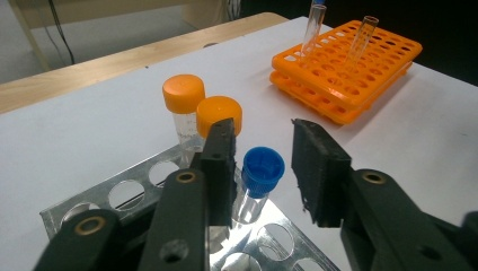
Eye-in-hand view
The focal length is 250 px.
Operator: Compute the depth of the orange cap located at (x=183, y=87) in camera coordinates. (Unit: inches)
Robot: 4.7
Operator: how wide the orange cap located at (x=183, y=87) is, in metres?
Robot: 0.019
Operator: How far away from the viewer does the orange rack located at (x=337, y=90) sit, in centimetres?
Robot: 27.3
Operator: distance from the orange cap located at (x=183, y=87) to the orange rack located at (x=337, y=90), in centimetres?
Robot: 20.9
